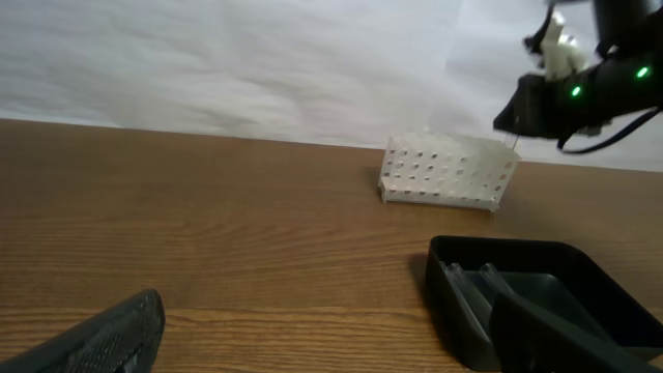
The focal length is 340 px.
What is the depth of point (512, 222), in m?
0.49
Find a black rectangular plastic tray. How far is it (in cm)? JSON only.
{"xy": [549, 270], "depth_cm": 38.7}
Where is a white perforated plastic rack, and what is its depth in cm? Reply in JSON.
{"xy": [450, 170], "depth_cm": 48.1}
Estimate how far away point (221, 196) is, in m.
0.45
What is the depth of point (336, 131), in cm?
63.3
